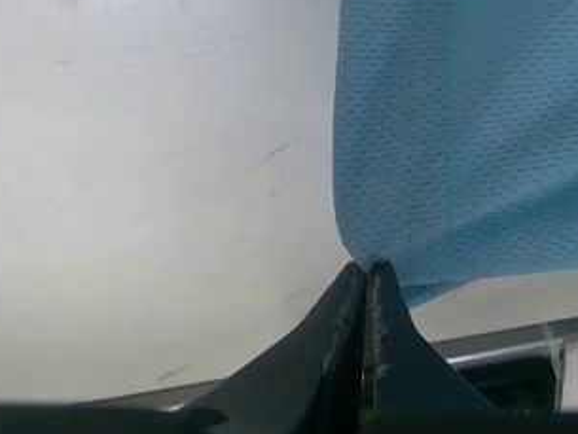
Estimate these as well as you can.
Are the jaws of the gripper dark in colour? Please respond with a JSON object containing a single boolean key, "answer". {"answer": true}
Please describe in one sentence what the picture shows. The tips of a dark gripper are positioned at the corner of a piece of blue, mesh-textured fabric lying on a scuffed white surface.
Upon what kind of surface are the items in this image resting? A white, lightly scuffed flat surface.
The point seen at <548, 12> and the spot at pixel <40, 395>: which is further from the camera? spot at pixel <40, 395>
